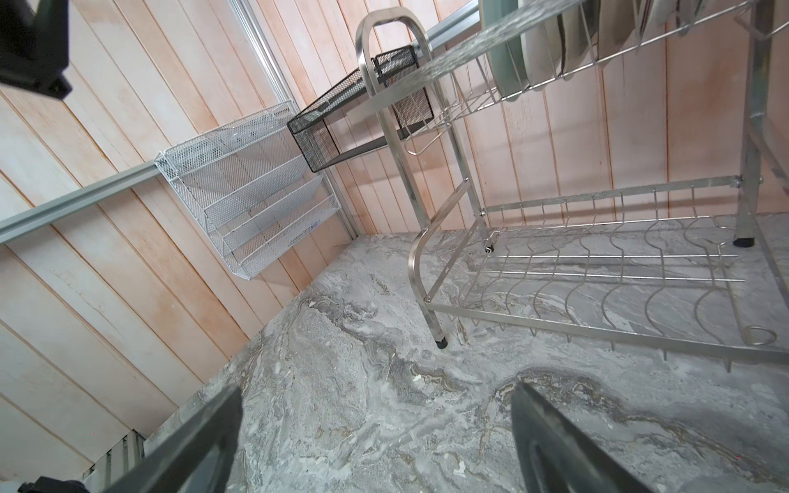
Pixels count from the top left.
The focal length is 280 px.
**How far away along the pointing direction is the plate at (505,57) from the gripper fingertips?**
7.6 in.

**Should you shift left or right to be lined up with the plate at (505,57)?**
Right.

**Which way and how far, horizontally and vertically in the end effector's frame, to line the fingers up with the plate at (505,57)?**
3.9 in right; 4.5 in up.

